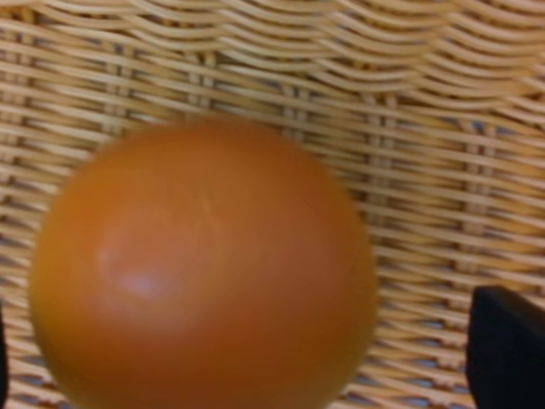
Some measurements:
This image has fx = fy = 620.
Calculate the end-effector-frame translation, excluding approach, that aligns the gripper with the tan basket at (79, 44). I need it in inches. Answer: 1.6 left, 1.6 up
tcp to the tan basket along the approach axis, how far
I need it in inches. Answer: 2.5
